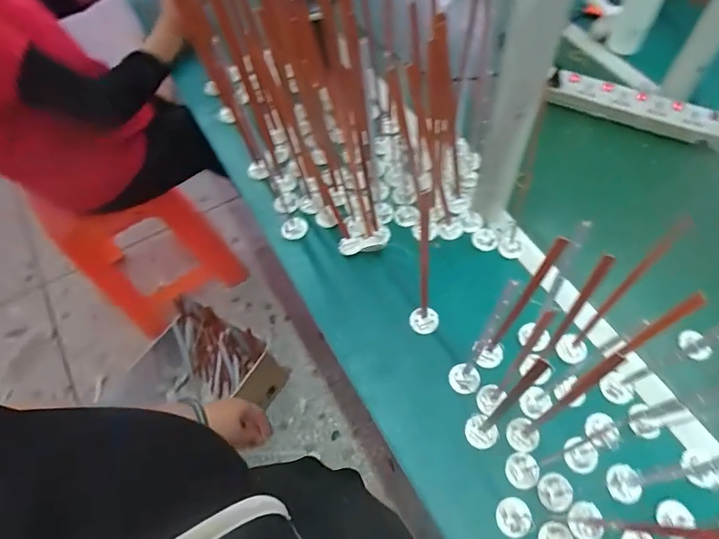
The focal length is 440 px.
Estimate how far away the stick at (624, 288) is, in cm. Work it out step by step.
Edge pixels: (690, 215), (572, 346)
True size ≈ 18.7 cm
Apparent size = sqrt((690 - 572)^2 + (346 - 215)^2) = 176 px
Depth = focal length * true size / apparent size = 440 * 18.7 / 176 = 46.8 cm
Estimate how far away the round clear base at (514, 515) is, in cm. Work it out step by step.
Edge pixels: (513, 496), (513, 538)
True size ≈ 4.8 cm
Apparent size = 538 - 496 = 42 px
Depth = focal length * true size / apparent size = 440 * 4.8 / 42 = 50.3 cm
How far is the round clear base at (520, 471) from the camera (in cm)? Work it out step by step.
Edge pixels: (522, 452), (522, 489)
True size ≈ 4.4 cm
Apparent size = 489 - 452 = 37 px
Depth = focal length * true size / apparent size = 440 * 4.4 / 37 = 52.3 cm
